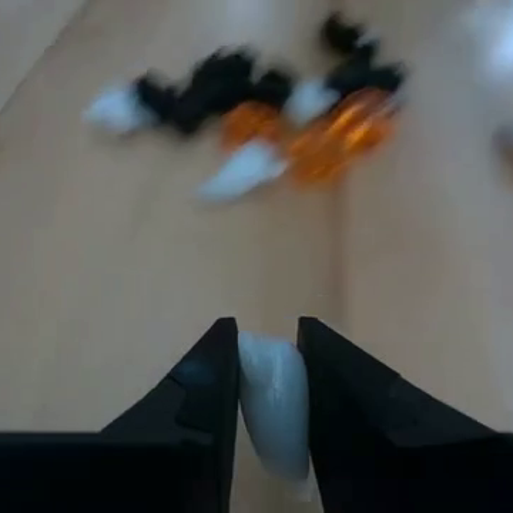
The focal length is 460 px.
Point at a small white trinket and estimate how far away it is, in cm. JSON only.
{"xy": [274, 399], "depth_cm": 8.6}
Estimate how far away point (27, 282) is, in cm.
13.5
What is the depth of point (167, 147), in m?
0.18
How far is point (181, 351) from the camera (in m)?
0.13
